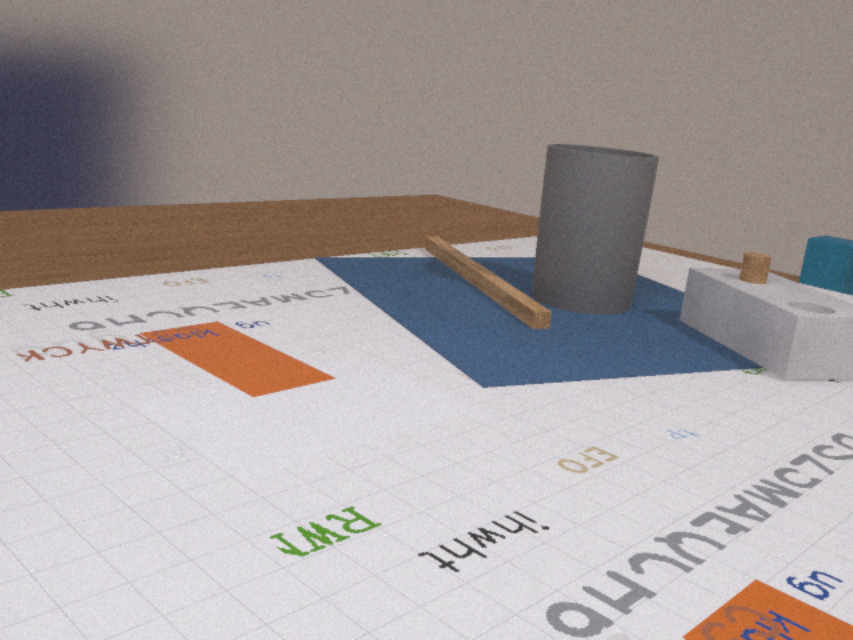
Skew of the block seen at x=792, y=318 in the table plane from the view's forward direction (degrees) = 15
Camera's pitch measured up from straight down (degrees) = 74
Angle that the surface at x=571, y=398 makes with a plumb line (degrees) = 90
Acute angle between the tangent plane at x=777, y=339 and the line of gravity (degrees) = 0
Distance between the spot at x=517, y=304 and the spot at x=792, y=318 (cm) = 20.1
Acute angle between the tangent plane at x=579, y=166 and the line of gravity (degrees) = 0
